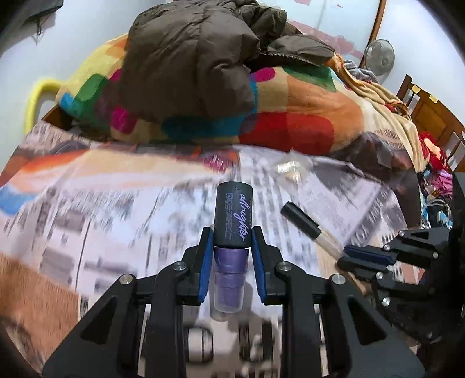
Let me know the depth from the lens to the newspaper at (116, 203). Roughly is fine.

About 155 mm

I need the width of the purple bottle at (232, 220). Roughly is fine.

About 20 mm

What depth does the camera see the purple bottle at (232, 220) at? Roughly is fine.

About 106 mm

